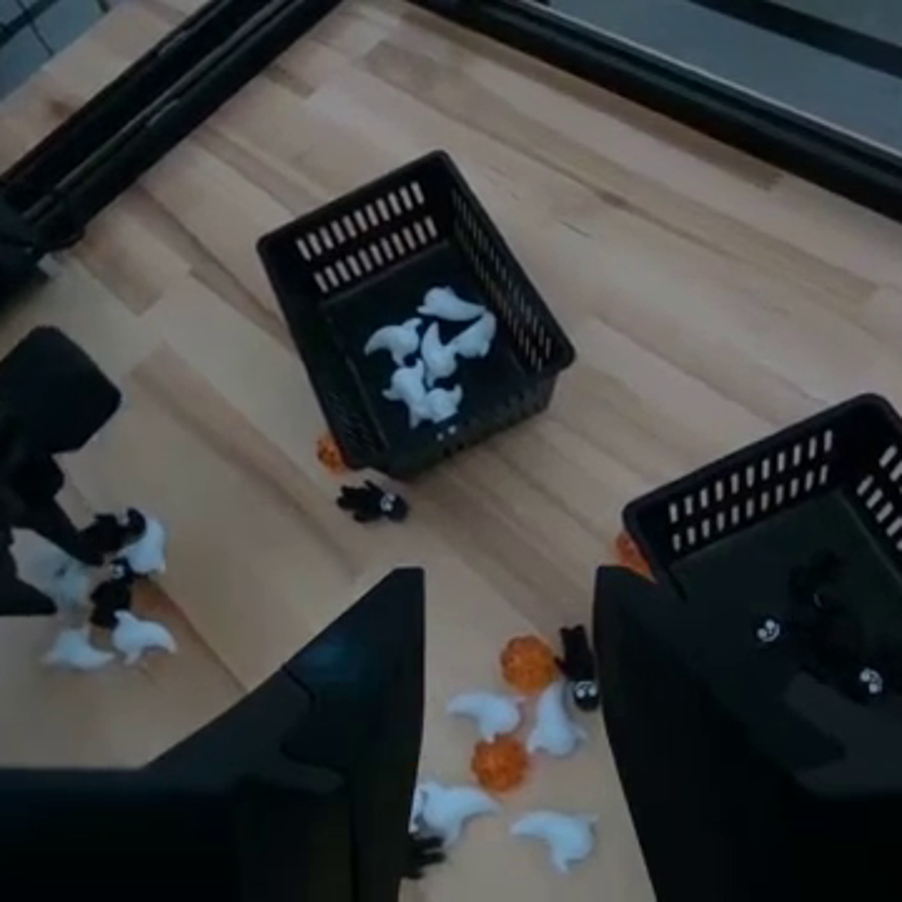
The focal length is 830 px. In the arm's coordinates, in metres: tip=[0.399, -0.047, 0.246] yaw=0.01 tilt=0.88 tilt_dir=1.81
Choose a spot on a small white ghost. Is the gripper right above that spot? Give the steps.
Small white ghost: at (559, 828)
Where the gripper would land: (627, 791)
Offset right in the picture ≈ -0.027 m
Offset up in the picture ≈ -0.013 m
Picture right, in the arm's axes = (cos(yaw), sin(yaw)) = (cos(0.01), sin(0.01)) = (1.000, 0.010)
Picture up, in the arm's axes = (-sin(yaw), cos(yaw)) = (-0.010, 1.000)
Move = offset right · picture right + offset up · picture up = -0.027 · (1.000, 0.010) + (-0.013) · (-0.010, 1.000) = (-0.027, -0.013) m
Goal = tip + move = (0.399, -0.047) + (-0.027, -0.013) = (0.372, -0.060) m
Length of the move = √((-0.027)² + (-0.013)²) = 0.030 m
Lined up (within 0.02 m)? 0.030 ≥ 0.02, so no
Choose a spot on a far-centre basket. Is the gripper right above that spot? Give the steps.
Far-centre basket: at (404, 239)
Where the gripper would land: (627, 791)
Offset right in the picture ≈ -0.092 m
Offset up in the picture ≈ 0.290 m
Picture right, in the arm's axes = (cos(yaw), sin(yaw)) = (cos(0.01), sin(0.01)) = (1.000, 0.010)
Picture up, in the arm's axes = (-sin(yaw), cos(yaw)) = (-0.010, 1.000)
Move = offset right · picture right + offset up · picture up = -0.092 · (1.000, 0.010) + 0.290 · (-0.010, 1.000) = (-0.095, 0.289) m
Goal = tip + move = (0.399, -0.047) + (-0.095, 0.289) = (0.304, 0.242) m
Length of the move = √((-0.095)² + 0.289²) = 0.304 m
Lined up (within 0.02 m)? 0.304 ≥ 0.02, so no
